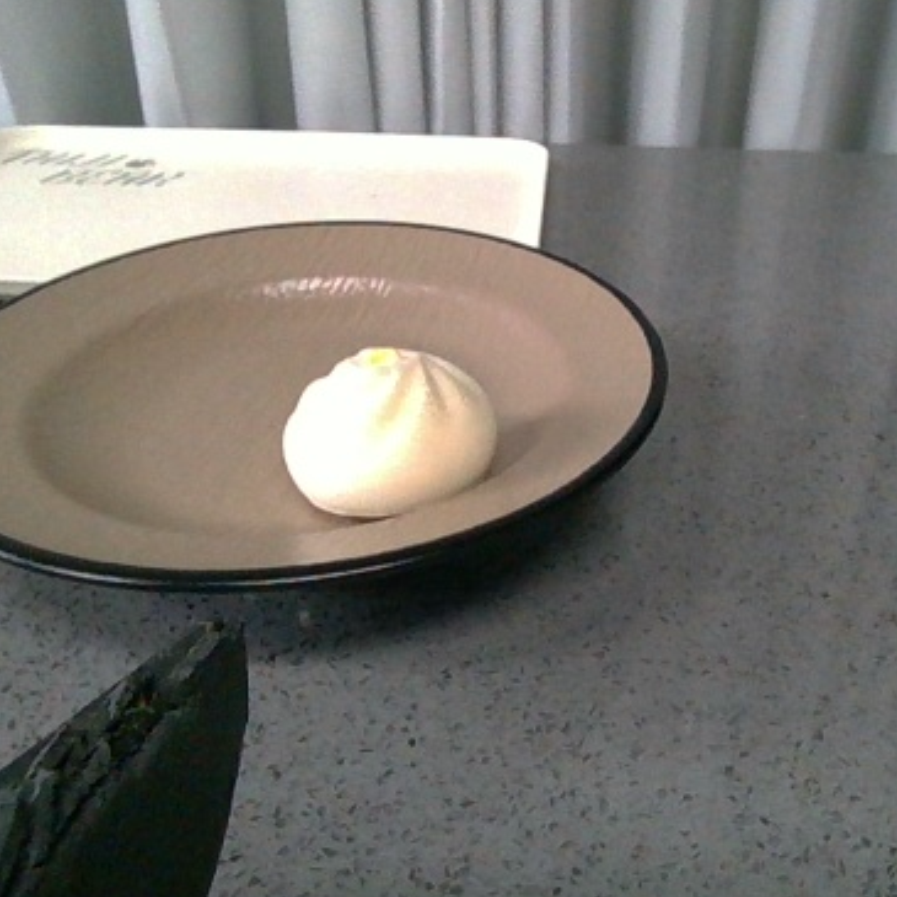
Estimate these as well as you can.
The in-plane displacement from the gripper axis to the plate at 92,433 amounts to 0.148 m to the left and 0.083 m down.
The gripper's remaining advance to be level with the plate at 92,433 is 0.183 m.
